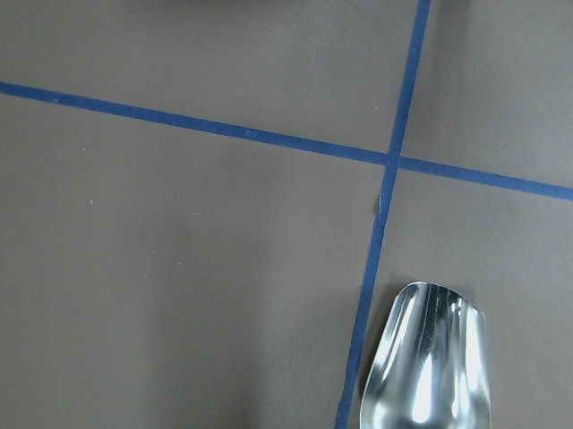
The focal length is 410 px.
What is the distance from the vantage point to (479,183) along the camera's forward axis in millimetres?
342

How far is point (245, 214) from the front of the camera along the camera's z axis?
345mm

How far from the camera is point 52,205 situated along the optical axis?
34.8 centimetres

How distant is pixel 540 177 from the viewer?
34.1cm

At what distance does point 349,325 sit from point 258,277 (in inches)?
3.37

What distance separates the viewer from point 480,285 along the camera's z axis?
13.44 inches

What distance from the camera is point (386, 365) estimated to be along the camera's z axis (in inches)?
12.93

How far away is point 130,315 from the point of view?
34.6cm

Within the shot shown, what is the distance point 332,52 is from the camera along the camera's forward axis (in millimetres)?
344

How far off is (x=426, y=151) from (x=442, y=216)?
56 mm

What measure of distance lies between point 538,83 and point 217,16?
273mm

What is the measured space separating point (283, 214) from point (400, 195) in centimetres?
9.8

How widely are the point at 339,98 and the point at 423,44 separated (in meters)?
0.08

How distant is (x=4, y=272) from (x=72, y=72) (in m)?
0.18

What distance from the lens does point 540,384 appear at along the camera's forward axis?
34.1cm

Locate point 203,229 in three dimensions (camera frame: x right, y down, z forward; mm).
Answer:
(-70, 13, 346)

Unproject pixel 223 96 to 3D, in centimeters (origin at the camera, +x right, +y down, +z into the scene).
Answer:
(-5.4, -9.7, 34.6)

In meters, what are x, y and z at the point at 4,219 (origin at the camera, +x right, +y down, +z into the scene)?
(-0.239, 0.005, 0.349)
